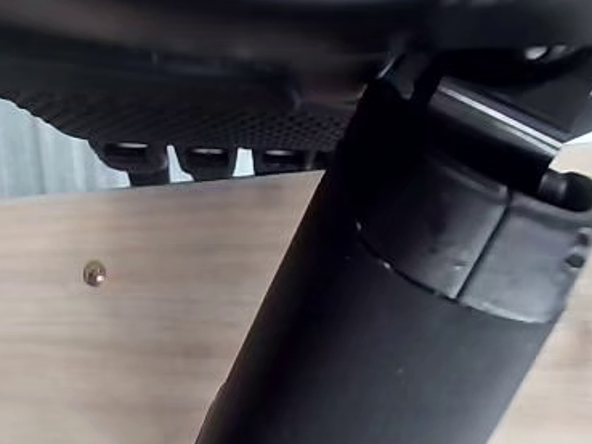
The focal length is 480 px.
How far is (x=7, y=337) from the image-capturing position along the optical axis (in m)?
0.178

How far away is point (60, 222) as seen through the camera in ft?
0.589

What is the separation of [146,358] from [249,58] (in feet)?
0.419

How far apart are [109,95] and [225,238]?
9.2 centimetres

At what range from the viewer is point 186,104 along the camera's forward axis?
0.235 feet

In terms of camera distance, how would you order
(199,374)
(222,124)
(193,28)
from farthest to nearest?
(199,374) > (222,124) > (193,28)

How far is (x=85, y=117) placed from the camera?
0.078 m

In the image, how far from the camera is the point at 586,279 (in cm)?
12.0

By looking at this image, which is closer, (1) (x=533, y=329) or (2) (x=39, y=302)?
(1) (x=533, y=329)

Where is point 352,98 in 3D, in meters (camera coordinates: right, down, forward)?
(0.007, -0.016, 0.067)

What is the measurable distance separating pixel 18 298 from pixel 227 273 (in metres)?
0.088

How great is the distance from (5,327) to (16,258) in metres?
0.027

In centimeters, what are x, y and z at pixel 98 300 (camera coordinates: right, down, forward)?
(-7.0, 2.8, 16.8)

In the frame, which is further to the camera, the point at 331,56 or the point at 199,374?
the point at 199,374

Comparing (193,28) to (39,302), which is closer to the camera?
(193,28)

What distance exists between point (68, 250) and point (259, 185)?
0.078 m

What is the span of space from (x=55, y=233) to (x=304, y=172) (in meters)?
0.098

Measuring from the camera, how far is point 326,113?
7.3cm

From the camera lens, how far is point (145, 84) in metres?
0.062

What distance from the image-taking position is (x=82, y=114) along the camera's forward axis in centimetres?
7.7

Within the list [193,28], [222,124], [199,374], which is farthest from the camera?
[199,374]

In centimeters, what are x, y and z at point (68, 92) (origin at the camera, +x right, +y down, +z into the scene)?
(-2.9, -1.6, 6.5)

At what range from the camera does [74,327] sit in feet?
0.554
